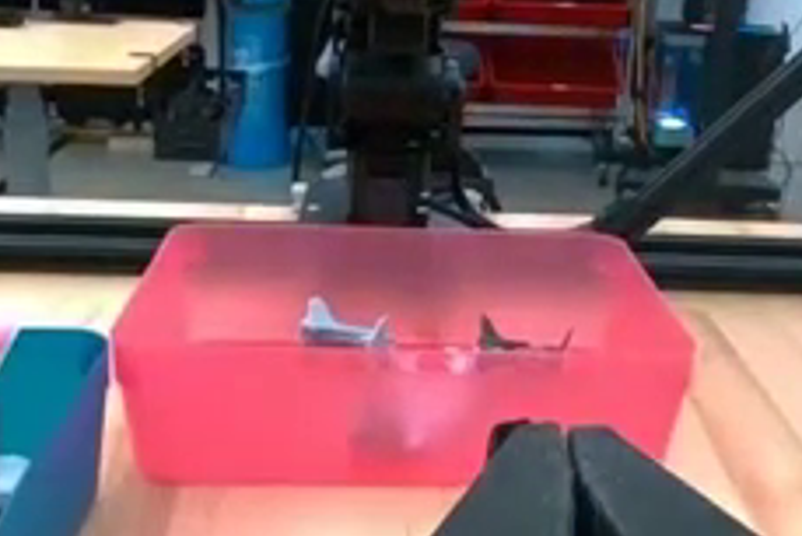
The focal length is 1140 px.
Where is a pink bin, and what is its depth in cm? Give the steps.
Position in the image: (253, 404)
Opposite edges: (113, 351), (687, 361)
Size in pixels = √((687 - 113)² + (361 - 351)²) = 574 px
Actual size ≈ 24.1 cm
Distance = focal length · actual size / size in pixels = 1140 · 24.1 / 574 = 47.9 cm
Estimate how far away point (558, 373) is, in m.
0.485
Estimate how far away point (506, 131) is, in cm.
425.1
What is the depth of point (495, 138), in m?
4.277
